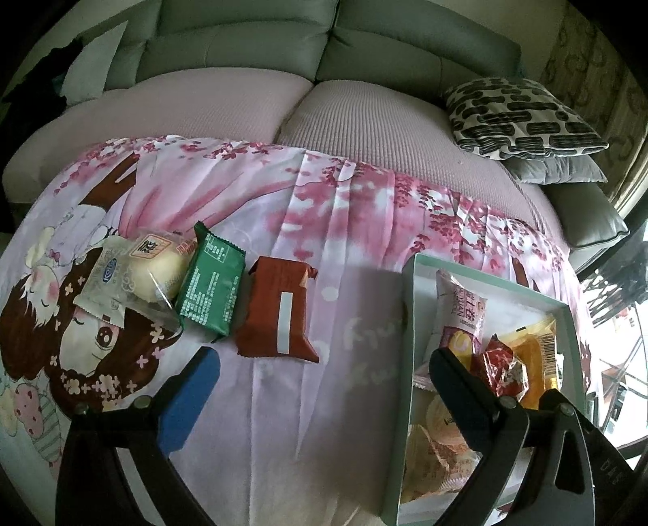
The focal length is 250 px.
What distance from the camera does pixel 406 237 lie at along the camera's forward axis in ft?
0.845

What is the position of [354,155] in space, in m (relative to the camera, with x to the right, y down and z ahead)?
(0.049, -0.189, 0.347)

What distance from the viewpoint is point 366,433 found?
0.155 metres

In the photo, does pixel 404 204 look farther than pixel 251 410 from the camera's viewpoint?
Yes

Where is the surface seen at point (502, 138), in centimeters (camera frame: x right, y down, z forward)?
(38.9, -30.3, 37.0)

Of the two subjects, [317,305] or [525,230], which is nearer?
[317,305]

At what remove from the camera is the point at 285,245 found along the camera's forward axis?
226 millimetres

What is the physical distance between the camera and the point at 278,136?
40.6 cm

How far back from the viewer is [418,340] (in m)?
0.199

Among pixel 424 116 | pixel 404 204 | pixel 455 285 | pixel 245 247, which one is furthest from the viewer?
pixel 424 116

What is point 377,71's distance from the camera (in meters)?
0.597

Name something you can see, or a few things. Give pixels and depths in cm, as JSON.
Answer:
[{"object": "brown snack packet", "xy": [280, 313], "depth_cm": 16.7}, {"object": "grey sofa seat", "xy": [364, 121], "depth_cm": 41.0}, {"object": "green packet", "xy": [211, 283], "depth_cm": 16.4}, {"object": "cloth", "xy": [332, 226], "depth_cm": 24.6}, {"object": "pale bun packet", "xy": [137, 271], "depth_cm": 14.0}]

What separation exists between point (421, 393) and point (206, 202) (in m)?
0.277

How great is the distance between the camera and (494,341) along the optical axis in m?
0.195

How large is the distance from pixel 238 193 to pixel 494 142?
533mm

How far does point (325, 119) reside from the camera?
0.395 m

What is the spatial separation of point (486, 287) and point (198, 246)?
11.05 inches

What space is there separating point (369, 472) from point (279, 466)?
0.216ft
